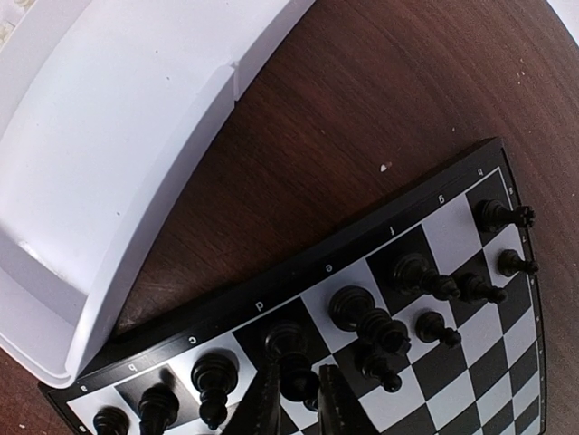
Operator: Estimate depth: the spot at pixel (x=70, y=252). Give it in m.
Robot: around 0.113 meters
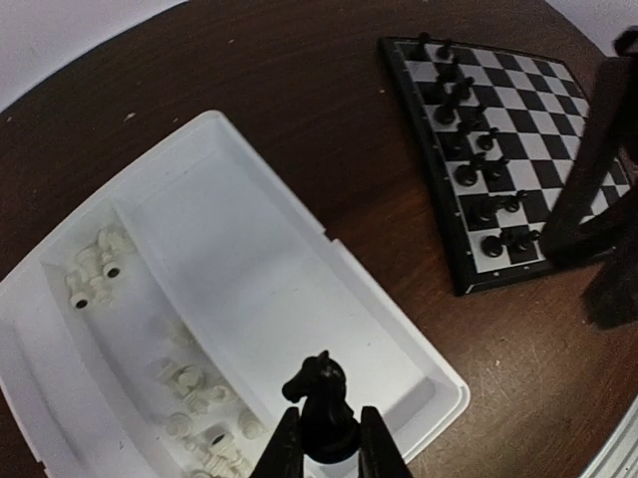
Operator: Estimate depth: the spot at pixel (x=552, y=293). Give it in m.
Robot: around 0.249 meters
